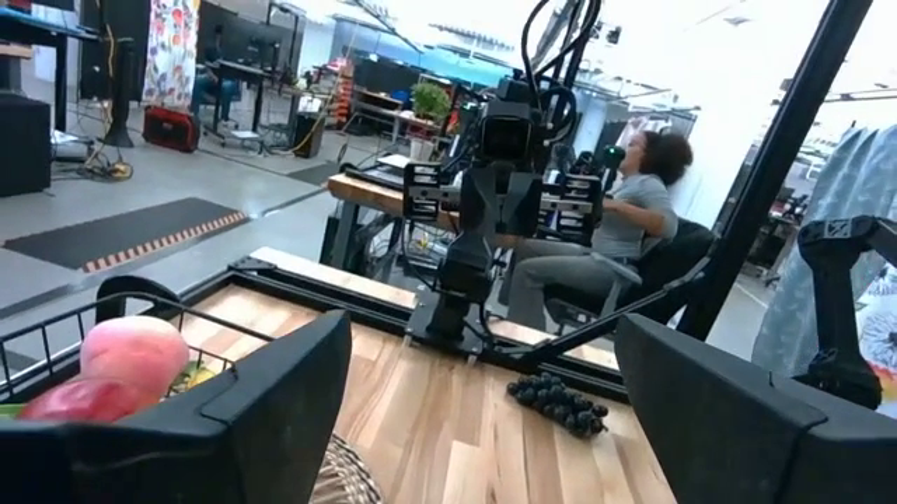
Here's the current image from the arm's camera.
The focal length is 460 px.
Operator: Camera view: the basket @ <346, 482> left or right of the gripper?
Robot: left
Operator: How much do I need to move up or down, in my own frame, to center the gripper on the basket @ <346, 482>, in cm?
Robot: down 30.0
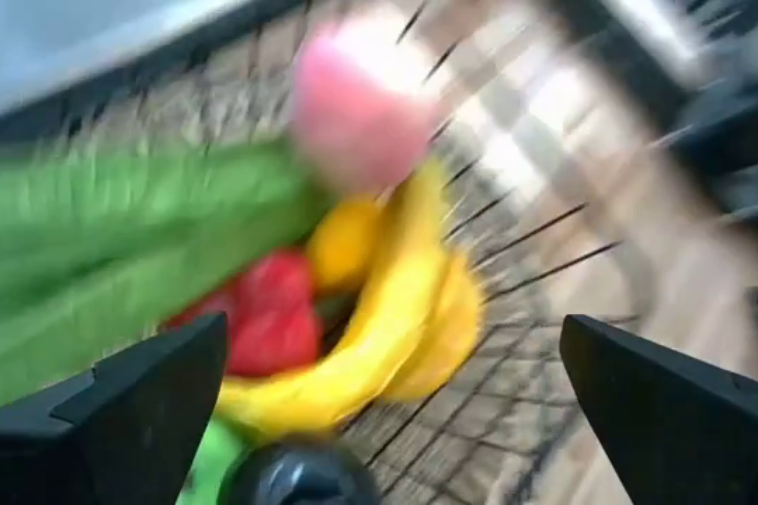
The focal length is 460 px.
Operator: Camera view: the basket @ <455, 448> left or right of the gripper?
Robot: right
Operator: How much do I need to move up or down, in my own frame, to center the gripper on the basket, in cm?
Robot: down 16.5
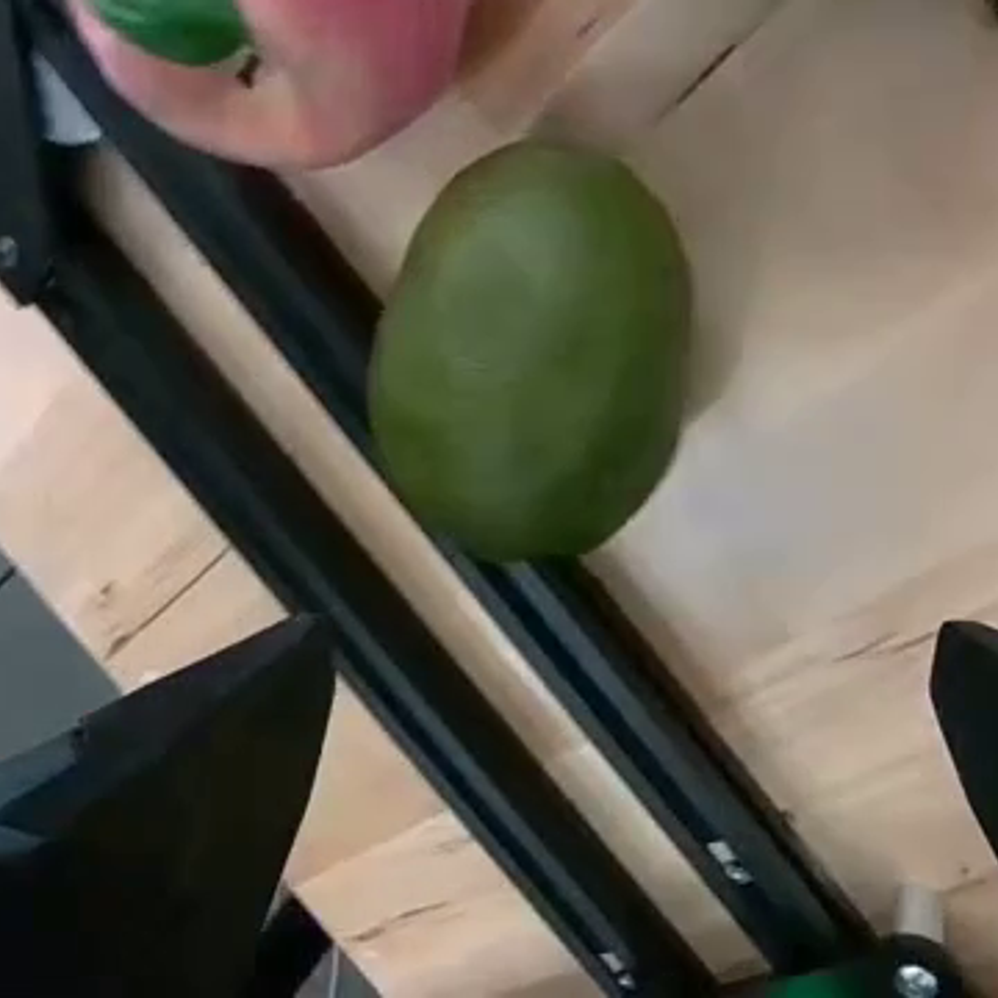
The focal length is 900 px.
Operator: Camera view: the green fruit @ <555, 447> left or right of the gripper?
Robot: left
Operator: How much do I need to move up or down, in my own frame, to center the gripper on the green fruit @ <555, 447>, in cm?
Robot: up 0.7
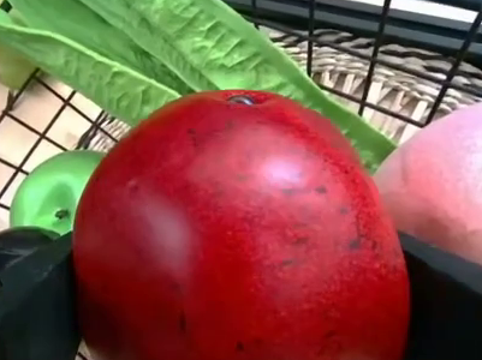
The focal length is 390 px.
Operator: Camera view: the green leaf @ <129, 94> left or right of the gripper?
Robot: left
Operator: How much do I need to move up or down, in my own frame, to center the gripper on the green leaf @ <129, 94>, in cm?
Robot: up 2.7
